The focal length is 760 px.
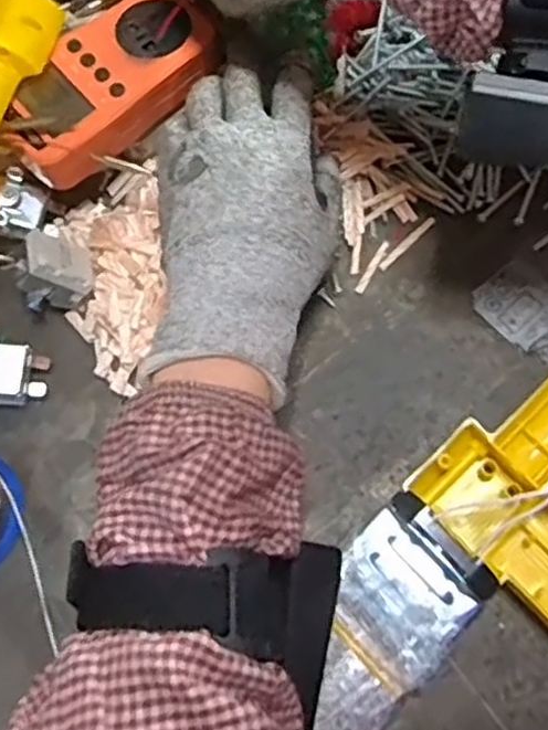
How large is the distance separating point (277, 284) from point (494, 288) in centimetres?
14.5

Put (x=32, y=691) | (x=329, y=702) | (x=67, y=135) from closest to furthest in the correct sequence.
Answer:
(x=32, y=691), (x=329, y=702), (x=67, y=135)

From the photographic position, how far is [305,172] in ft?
1.162

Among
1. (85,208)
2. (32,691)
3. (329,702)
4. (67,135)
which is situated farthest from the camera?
(85,208)

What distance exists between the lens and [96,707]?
0.253 metres

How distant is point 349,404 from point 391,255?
3.52 inches

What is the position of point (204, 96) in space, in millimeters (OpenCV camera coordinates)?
(-35, -134, 363)

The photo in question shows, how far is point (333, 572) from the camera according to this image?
13.12 inches

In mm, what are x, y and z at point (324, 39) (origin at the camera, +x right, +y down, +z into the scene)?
(30, -194, 430)

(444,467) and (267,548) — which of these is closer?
(267,548)

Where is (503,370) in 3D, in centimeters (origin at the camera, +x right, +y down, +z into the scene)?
(12.2, 0.2, 41.0)

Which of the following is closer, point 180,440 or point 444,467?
point 180,440

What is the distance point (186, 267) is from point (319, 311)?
0.337 feet

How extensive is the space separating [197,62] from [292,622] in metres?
0.287

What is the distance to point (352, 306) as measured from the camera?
42.2 centimetres

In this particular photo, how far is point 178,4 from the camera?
40.3 centimetres

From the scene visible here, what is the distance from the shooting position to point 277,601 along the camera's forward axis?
308 mm

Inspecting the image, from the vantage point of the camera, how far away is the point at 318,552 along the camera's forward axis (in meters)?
0.332

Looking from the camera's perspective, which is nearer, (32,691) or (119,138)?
(32,691)

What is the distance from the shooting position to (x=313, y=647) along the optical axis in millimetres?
317

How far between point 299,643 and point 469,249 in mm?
234

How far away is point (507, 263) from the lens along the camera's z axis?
16.78 inches

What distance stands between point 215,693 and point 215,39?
1.050ft
